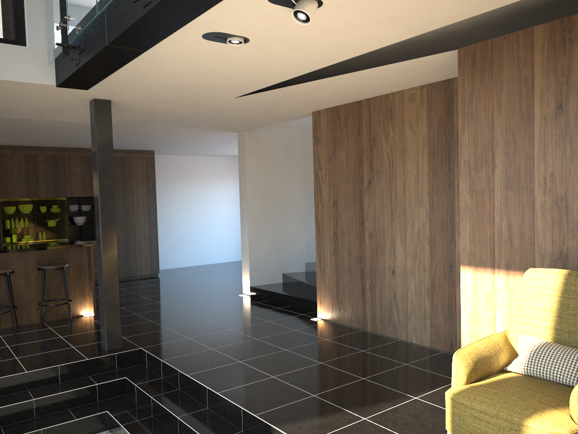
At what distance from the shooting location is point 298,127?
8.59m

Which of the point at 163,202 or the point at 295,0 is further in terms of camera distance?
the point at 163,202

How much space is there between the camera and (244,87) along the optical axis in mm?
4992

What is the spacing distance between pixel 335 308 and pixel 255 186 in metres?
2.82

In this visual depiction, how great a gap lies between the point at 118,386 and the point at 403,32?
4203 mm

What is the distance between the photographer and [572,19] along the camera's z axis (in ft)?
10.5

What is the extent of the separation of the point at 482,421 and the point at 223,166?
1085cm

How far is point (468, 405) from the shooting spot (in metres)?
2.64

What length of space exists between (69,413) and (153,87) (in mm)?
3180

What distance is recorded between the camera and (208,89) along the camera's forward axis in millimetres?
5047

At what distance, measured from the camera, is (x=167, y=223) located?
39.2ft

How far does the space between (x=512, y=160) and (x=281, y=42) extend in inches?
72.4

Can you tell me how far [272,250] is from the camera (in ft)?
27.9

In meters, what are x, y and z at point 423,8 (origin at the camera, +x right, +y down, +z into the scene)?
(0.80, -1.24, 3.02)

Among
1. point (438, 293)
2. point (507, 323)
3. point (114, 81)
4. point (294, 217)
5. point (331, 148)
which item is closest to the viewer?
point (507, 323)

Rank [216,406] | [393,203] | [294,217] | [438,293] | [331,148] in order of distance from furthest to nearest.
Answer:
[294,217] → [331,148] → [393,203] → [438,293] → [216,406]

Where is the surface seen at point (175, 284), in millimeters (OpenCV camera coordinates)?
(-2168, 1297, 9643)

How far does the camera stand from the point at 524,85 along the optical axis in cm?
348

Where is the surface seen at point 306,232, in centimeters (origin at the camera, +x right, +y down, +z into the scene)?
(29, 26, 867)

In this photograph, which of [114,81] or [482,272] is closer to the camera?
[482,272]

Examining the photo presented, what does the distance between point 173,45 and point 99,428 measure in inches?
138

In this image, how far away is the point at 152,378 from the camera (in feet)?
16.6

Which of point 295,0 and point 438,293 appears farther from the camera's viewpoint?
point 438,293
